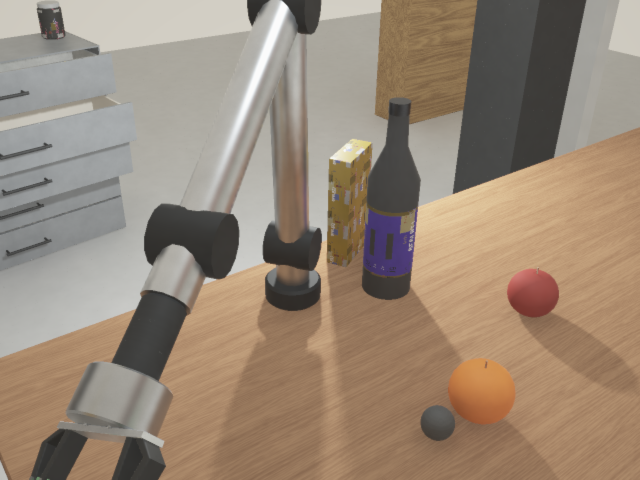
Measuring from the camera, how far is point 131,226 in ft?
8.870

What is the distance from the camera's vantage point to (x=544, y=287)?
3.108 ft

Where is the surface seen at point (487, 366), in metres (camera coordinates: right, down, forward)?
(0.196, 0.148, 0.780)

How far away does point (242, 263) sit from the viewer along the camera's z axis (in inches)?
97.37

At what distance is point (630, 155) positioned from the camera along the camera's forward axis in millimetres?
1530

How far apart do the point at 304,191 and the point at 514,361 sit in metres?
0.365

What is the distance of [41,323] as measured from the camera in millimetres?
2142

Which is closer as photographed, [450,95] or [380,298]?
[380,298]

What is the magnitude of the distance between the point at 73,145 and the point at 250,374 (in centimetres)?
158.2

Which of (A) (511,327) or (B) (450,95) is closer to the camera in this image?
(A) (511,327)

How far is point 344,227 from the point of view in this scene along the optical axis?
106.1 cm

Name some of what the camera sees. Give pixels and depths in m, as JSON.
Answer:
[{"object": "ball", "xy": [437, 423], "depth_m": 0.753}]

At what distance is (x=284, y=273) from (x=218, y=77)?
3.770 metres

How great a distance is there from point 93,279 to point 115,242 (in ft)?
0.856

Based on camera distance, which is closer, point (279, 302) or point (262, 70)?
point (262, 70)

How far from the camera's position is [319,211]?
284.2 cm

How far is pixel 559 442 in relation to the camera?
2.543 feet

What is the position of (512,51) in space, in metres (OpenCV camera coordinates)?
(0.599, -0.587, 2.075)
